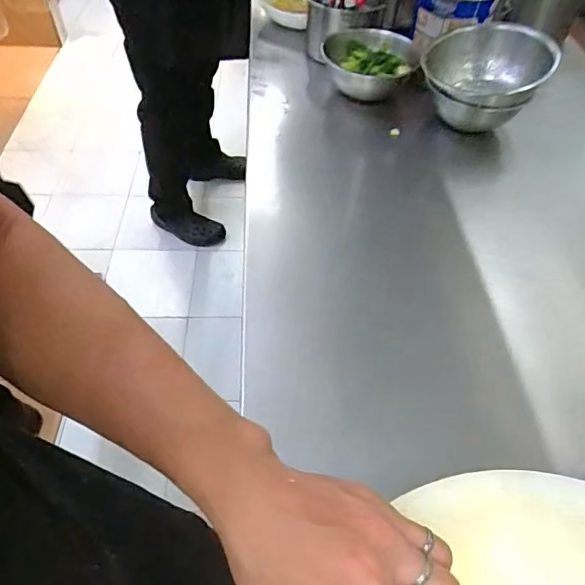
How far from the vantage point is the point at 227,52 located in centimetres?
166.5

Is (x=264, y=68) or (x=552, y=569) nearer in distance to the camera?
(x=552, y=569)

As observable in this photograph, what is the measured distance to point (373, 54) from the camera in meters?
0.889

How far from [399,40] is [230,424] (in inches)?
32.74

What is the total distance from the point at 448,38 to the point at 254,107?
354 mm

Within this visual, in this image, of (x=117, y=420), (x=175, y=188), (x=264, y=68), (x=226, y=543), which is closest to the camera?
(x=226, y=543)

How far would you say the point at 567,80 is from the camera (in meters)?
1.224

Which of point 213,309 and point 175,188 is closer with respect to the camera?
point 213,309

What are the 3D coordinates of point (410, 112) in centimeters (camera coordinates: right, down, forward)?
(20.6, -31.3, 85.6)

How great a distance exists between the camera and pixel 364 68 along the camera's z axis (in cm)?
89.8

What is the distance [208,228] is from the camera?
1.849 meters

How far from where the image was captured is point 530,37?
79.4 centimetres

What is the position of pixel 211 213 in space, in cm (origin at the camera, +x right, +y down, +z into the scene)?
(-31.8, -31.0, 192.5)

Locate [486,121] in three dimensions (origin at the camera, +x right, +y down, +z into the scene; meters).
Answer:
(0.313, -0.276, 0.791)

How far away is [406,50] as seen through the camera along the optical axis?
34.41 inches

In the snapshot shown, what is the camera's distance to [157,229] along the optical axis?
1883 mm

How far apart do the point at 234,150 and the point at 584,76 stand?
131.0cm

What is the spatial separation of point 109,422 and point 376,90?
73.9 cm

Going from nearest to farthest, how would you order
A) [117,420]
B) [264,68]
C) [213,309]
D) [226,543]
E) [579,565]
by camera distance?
1. [226,543]
2. [117,420]
3. [579,565]
4. [264,68]
5. [213,309]

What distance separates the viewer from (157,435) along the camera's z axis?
0.280 m

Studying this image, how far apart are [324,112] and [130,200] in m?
1.252

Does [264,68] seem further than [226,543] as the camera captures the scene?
Yes

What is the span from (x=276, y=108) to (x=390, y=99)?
0.204 metres
